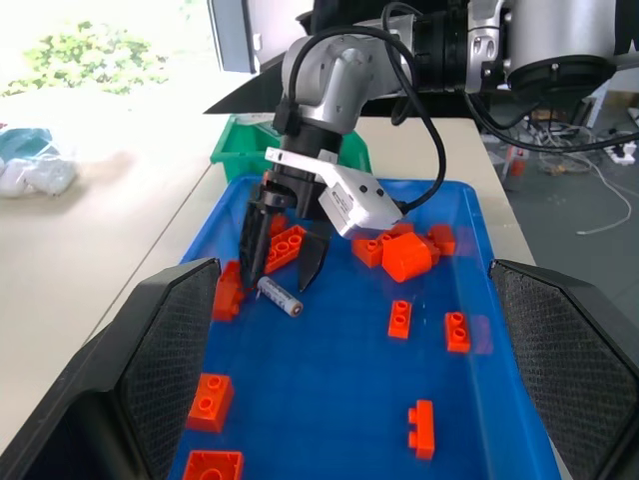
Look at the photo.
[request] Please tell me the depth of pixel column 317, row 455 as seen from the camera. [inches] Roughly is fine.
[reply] Approximately 9 inches
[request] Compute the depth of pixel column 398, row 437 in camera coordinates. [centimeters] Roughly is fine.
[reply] Approximately 24 centimeters
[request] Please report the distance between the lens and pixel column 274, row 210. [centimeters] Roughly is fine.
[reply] Approximately 30 centimeters
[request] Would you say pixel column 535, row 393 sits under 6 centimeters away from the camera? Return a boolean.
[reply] False
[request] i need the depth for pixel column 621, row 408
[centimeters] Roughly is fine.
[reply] Approximately 6 centimeters
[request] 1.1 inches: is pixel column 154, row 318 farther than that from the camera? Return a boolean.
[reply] True
